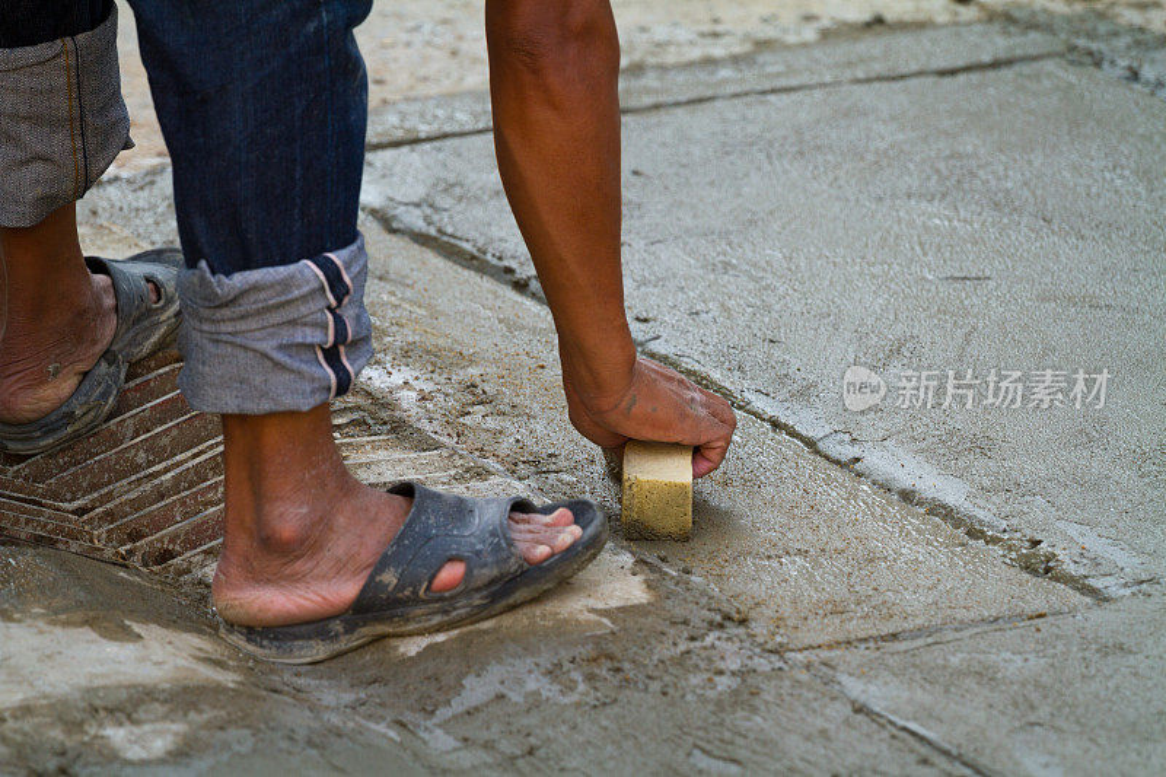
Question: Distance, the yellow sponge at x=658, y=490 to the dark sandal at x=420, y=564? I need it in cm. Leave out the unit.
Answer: 21

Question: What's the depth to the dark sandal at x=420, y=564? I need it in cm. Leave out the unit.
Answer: 133

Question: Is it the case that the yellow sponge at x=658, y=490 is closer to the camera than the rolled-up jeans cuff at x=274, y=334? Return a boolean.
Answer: false

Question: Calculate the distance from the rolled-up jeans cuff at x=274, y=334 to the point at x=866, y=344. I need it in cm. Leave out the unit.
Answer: 69

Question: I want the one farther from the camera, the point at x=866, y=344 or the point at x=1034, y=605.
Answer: point at x=866, y=344

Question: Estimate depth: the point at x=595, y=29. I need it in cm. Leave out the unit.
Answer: 135

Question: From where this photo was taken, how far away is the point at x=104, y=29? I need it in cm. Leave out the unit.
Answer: 152

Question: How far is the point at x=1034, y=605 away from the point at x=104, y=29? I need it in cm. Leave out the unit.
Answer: 84

